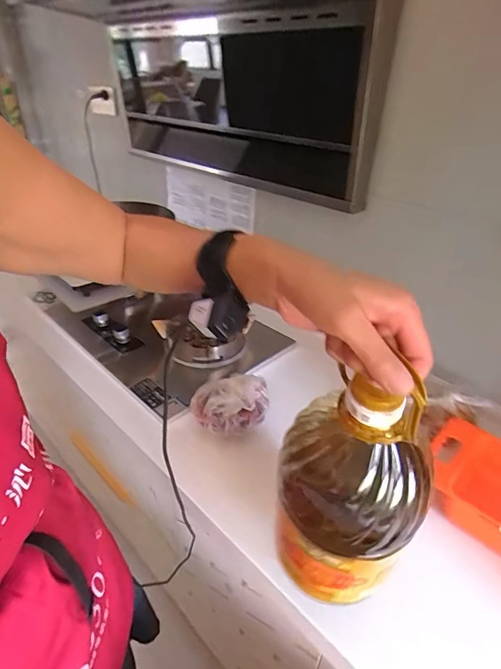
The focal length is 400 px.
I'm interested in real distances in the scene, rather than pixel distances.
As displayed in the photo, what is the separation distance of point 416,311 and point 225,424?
54.2 centimetres

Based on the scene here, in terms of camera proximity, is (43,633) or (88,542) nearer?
(43,633)

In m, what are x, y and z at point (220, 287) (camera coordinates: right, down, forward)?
(-0.027, -0.041, 0.350)

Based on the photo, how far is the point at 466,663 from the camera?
49.8 centimetres

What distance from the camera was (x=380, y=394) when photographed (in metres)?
0.313

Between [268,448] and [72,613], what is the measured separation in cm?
52.6

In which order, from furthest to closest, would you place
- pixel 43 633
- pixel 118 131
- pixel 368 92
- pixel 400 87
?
pixel 118 131, pixel 368 92, pixel 400 87, pixel 43 633

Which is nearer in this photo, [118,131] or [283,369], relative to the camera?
[283,369]

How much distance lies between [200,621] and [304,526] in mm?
854

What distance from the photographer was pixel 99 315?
3.621 ft

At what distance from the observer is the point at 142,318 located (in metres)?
1.262

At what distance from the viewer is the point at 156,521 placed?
967 millimetres

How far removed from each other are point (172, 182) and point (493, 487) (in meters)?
1.212

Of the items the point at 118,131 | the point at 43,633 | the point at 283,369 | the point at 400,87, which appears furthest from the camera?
the point at 118,131

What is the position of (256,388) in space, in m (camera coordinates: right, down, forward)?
(0.012, 0.106, 0.795)

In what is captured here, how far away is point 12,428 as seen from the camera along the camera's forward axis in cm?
26.9

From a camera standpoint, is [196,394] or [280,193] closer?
[196,394]

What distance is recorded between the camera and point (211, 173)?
3.636ft

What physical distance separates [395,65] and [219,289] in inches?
19.38

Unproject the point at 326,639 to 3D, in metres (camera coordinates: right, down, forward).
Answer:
(0.101, 0.404, 0.532)

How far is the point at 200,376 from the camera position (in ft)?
3.233

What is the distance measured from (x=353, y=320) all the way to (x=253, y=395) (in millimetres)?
540

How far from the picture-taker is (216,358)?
3.259ft
